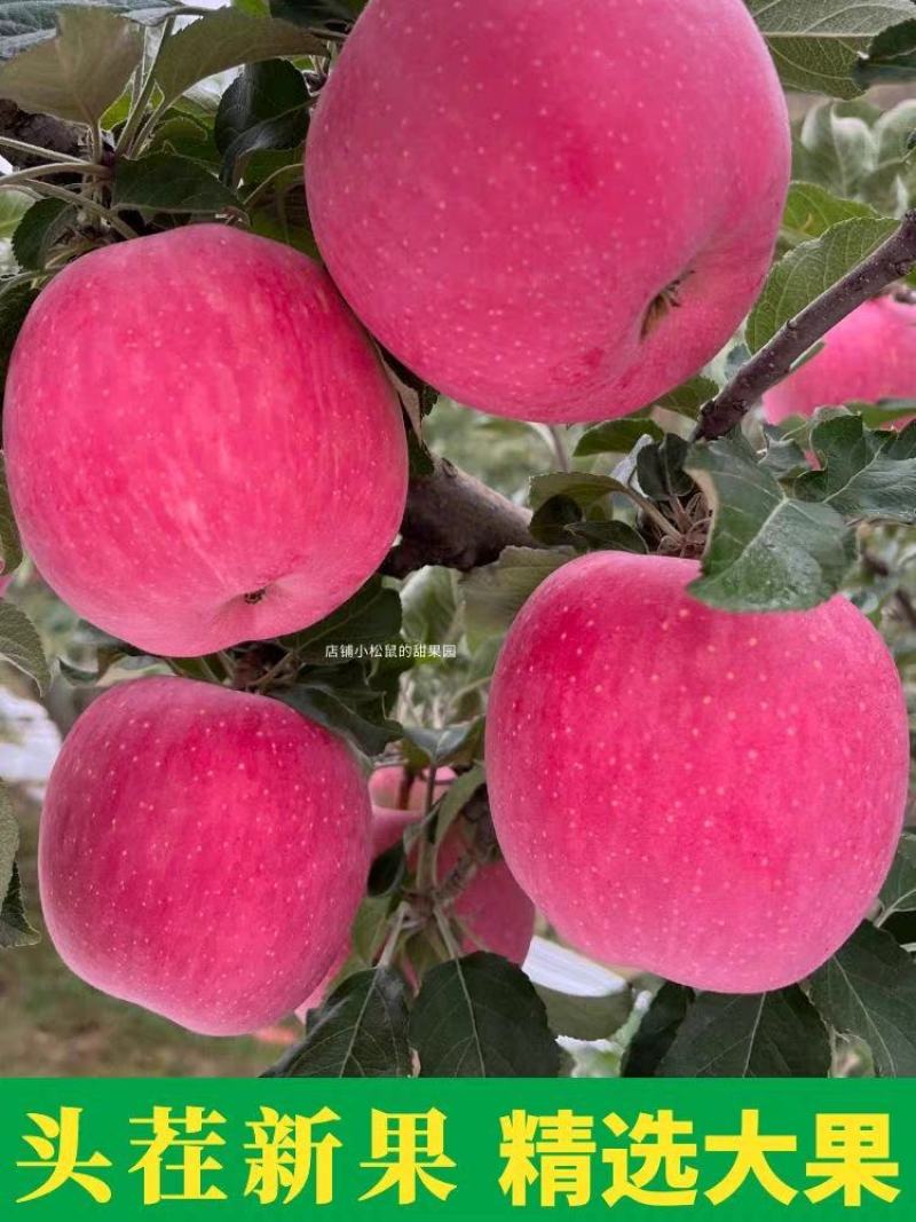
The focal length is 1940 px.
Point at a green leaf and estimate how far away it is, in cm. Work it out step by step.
Pixel: (749, 1038)
Edge pixels: (671, 1045), (826, 1033)
Size in pixels = √((826 − 671)² + (1045 − 1033)²) = 155 px
True size ≈ 3.7 cm
Depth = focal length × true size / size in pixels = 1940 × 3.7 / 155 = 46.3 cm
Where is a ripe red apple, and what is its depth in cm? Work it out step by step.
Pixel: (203, 852)
Edge pixels: (151, 678), (252, 1031)
Size in pixels = √((252 − 151)² + (1031 − 678)²) = 367 px
True size ≈ 8.4 cm
Depth = focal length × true size / size in pixels = 1940 × 8.4 / 367 = 44.4 cm
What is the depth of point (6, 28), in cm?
37.6
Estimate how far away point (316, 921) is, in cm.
45.2
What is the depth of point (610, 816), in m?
0.389
